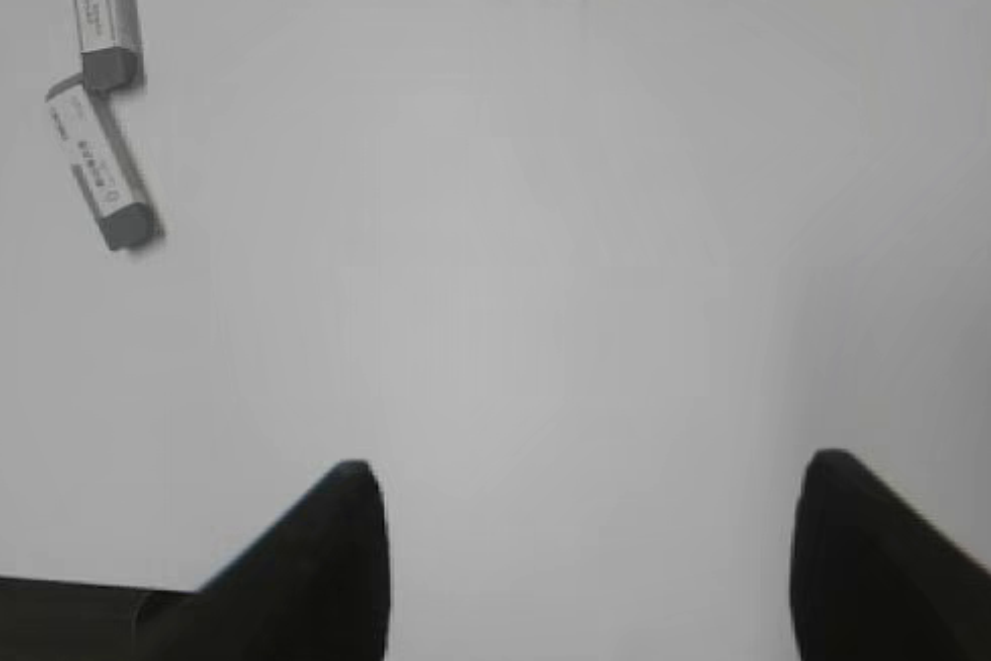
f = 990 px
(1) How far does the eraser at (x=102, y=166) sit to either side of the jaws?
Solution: That's 15.7 cm left.
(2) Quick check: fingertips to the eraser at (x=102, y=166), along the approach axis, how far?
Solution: 22.5 cm in the pointing direction.
